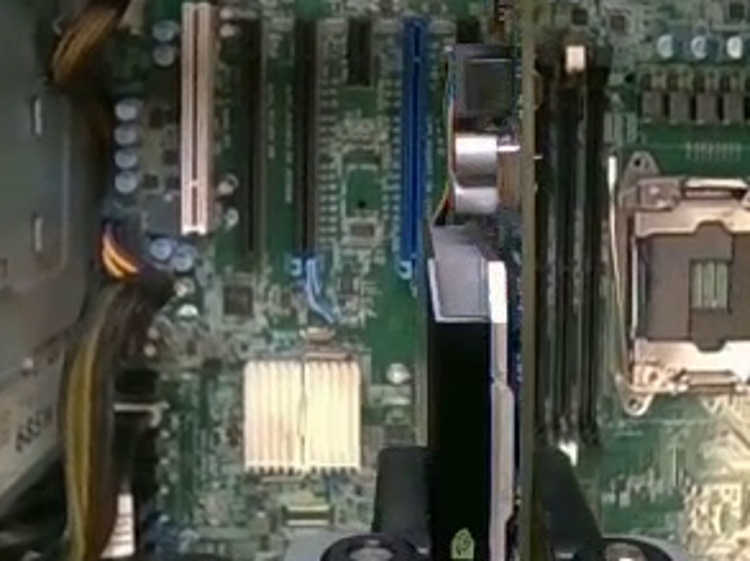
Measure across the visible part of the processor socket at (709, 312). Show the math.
Actual span ≈ 8.1 cm
Endpoints: (709, 180), (709, 390)
Span in pixels = 390 - 180 = 210 px
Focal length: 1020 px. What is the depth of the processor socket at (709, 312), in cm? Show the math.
Distance from the camera = focal length × actual span / span in pixels = 1020 × 8.1 / 210 = 39.3 cm
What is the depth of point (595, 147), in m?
0.384
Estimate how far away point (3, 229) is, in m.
0.304
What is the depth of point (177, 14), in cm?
38.1
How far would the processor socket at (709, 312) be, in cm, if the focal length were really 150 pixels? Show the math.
Distance from the camera = focal length × actual span / span in pixels = 150 × 8.1 / 210 = 5.8 cm
